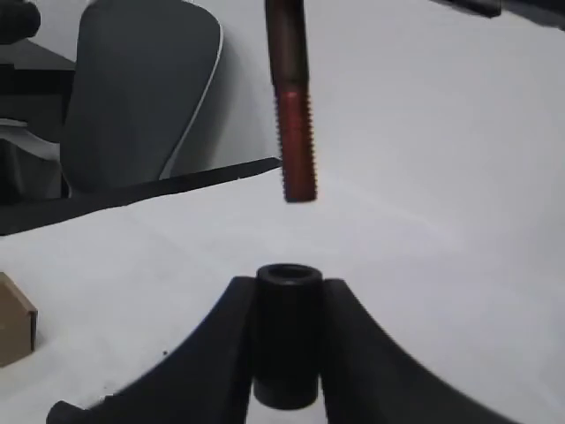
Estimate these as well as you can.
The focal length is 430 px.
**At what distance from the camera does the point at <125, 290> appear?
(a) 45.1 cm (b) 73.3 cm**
a

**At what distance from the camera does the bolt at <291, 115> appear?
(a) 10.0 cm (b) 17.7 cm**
a

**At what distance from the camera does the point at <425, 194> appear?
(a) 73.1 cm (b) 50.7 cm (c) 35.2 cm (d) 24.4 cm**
a

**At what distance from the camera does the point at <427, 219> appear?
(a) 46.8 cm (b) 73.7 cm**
b

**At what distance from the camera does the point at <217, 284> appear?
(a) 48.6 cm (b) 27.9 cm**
a

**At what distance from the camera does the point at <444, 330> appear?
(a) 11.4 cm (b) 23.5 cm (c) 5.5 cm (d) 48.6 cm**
d

